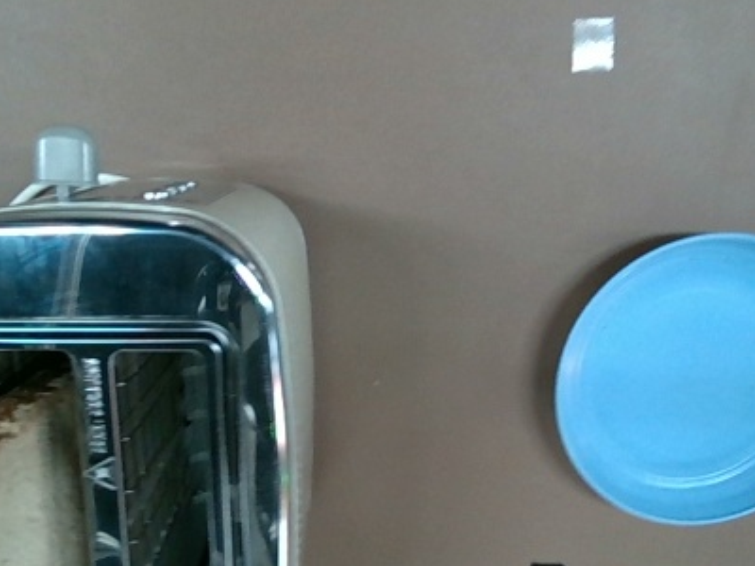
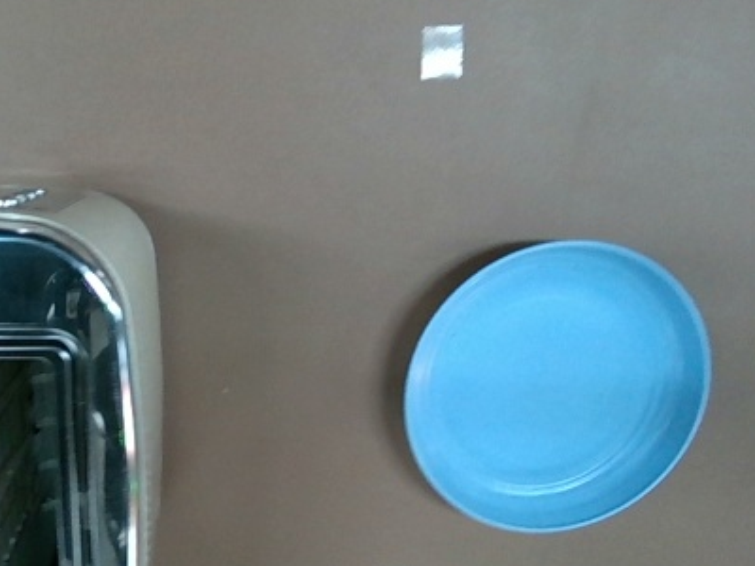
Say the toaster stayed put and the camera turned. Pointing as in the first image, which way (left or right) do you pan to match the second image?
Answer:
right
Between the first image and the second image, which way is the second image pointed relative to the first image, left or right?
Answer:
right
